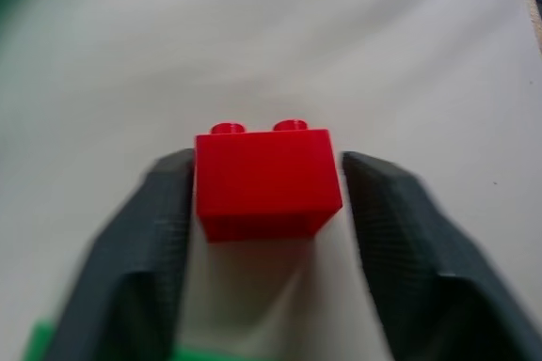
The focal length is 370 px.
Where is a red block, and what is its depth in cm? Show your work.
Pixel: (264, 184)
Edges: (195, 183), (337, 177)
Apparent size = sqrt((337 - 195)**2 + (183 - 177)**2) = 142 px
Physical size ~ 3.4 cm
Distance from the camera = focal length * physical size / apparent size = 370 * 3.4 / 142 = 8.9 cm
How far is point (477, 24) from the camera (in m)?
0.136
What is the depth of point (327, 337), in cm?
9.0
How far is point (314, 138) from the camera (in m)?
0.095
